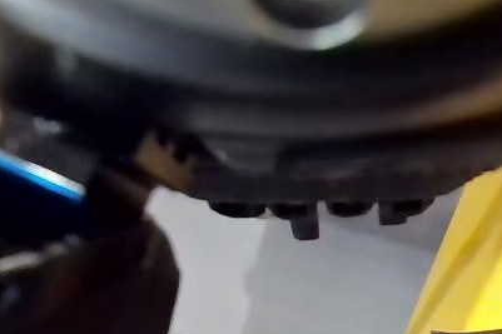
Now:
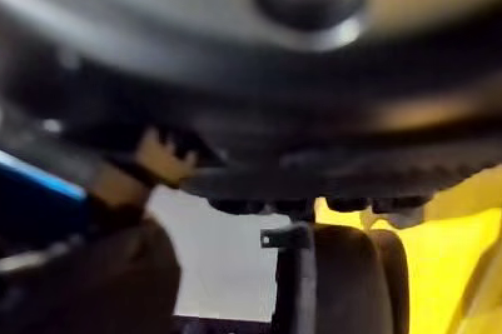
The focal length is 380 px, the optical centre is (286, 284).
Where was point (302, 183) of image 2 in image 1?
on the gripper
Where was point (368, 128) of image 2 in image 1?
on the gripper
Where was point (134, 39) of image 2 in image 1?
moved
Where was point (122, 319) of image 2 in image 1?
on the gripper
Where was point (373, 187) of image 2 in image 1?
on the gripper
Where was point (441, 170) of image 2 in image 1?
on the gripper
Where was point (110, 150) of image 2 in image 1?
on the gripper
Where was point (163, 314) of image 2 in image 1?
on the gripper
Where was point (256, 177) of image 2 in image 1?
on the gripper
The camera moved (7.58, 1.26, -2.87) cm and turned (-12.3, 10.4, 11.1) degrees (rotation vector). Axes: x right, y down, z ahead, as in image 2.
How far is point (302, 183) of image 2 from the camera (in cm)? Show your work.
Same point in image 1: it moves with the camera, so can't triangulate
Depth by eye ≈ 6.9 cm
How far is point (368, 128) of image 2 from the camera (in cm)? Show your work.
Same point in image 1: it moves with the camera, so can't triangulate
Depth by eye ≈ 5.4 cm
